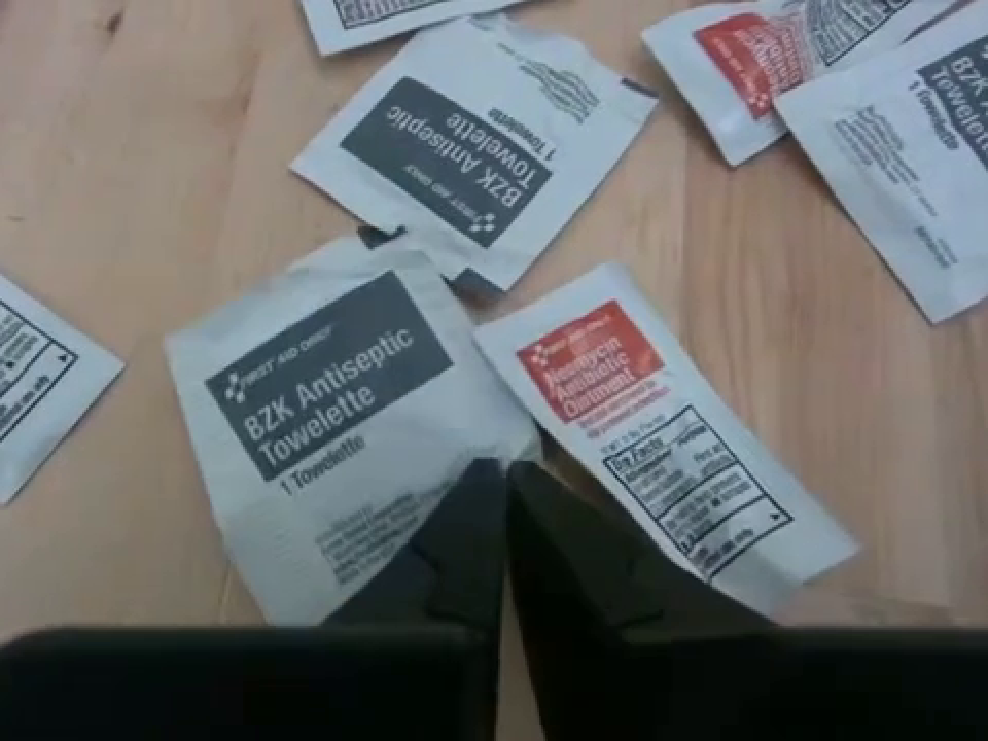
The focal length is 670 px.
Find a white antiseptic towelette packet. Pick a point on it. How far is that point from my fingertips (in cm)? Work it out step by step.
Where the fingertips would meet: at (505, 486), depth: about 10.9 cm
White antiseptic towelette packet: at (346, 402), depth: about 9.8 cm
Forward = object depth - fingertip depth = 9.8 - 10.9 = -1.1 cm
Right of the fingertips: about -2.4 cm
Down from the fingertips: about -1.4 cm
Distance = sqrt(forward^2 + right^2 + down^2) = sqrt((-1.1)^2 + (-2.4)^2 + (-1.4)^2) = 3.0 cm
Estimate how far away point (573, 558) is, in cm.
7.1
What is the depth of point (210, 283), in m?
0.102
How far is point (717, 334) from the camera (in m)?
0.096
